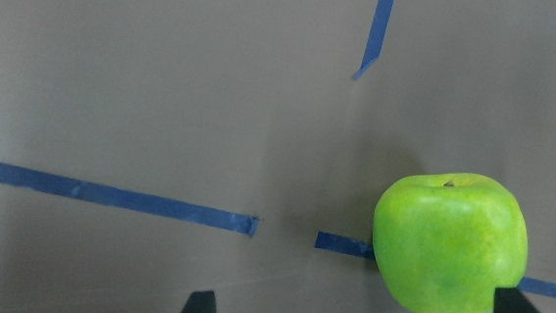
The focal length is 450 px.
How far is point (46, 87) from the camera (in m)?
0.230
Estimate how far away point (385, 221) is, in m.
0.239
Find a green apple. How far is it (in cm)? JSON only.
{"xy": [449, 235], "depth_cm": 22.2}
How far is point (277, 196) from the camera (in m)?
0.262
